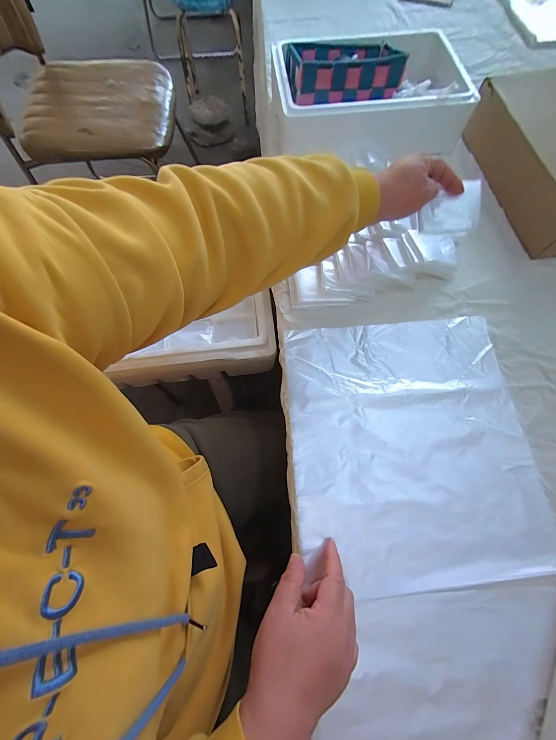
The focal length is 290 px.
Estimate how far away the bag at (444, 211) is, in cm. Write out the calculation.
Opposite edges: (417, 213), (479, 213)
Real size ≈ 8.3 cm
Apparent size = 479 - 417 = 62 px
Depth = focal length × real size / apparent size = 290 × 8.3 / 62 = 38.8 cm
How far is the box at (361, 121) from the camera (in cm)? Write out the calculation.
Opposite edges: (272, 110), (478, 94)
Real size ≈ 37.7 cm
Apparent size = √((478 - 272)² + (110 - 94)²) = 207 px
Depth = focal length × real size / apparent size = 290 × 37.7 / 207 = 52.8 cm
